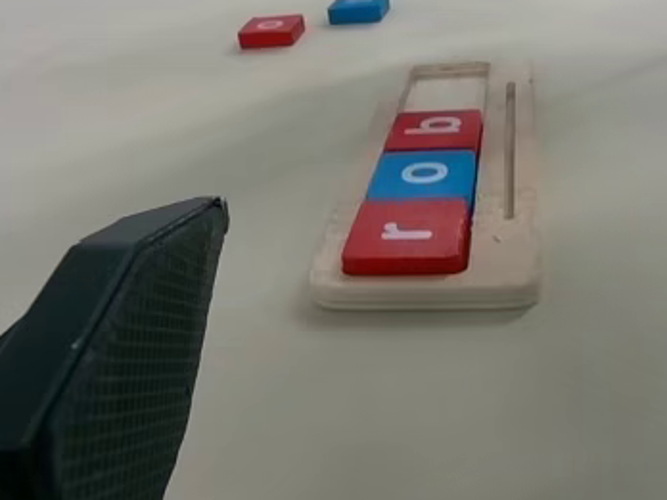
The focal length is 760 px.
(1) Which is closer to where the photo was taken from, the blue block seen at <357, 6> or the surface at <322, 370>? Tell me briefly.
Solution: The surface at <322, 370> sits closer.
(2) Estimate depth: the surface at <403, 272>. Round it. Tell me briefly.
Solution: The camera is 0.21 m from the surface at <403, 272>.
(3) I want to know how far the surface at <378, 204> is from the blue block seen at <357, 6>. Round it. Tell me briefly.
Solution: Around 0.23 m, point to point.
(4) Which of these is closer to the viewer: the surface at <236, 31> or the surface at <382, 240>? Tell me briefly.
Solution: The surface at <382, 240> is nearer the lens.
